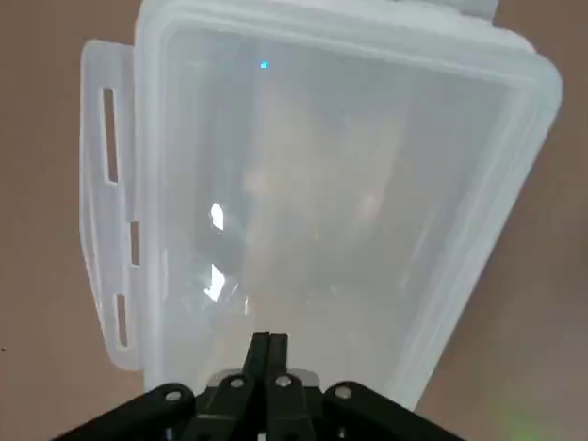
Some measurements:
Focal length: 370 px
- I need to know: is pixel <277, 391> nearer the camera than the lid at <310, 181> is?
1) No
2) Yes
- 2
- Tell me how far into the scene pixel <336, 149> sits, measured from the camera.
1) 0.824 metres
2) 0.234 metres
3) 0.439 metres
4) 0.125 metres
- 2
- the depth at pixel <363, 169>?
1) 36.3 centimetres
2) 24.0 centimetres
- 2
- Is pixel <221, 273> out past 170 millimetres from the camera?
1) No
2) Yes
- 2
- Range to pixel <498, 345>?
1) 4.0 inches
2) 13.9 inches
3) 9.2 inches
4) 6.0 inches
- 2
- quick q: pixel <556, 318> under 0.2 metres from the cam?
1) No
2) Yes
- 1
